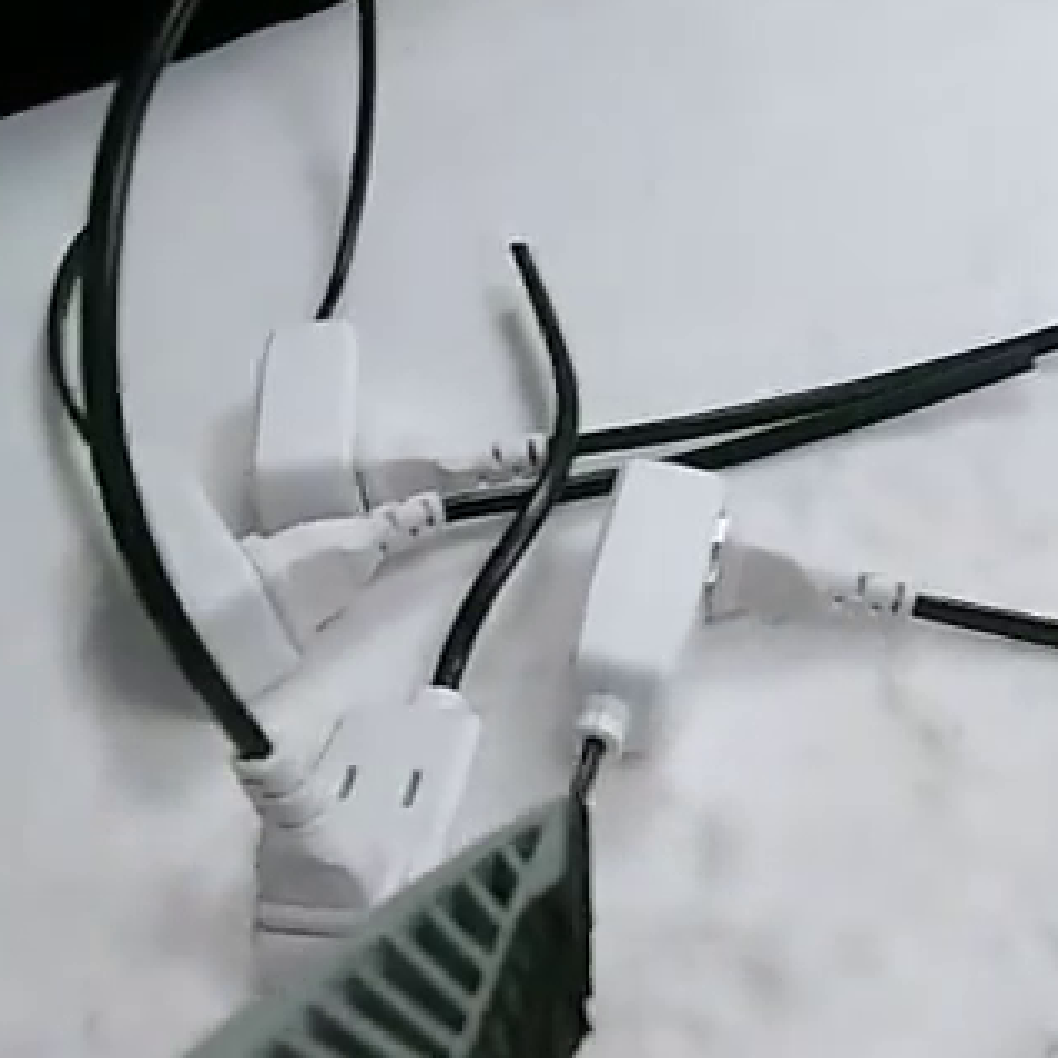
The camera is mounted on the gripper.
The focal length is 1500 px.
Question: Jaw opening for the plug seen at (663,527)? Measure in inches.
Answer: 0.8

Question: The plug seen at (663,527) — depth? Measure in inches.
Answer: 10.8

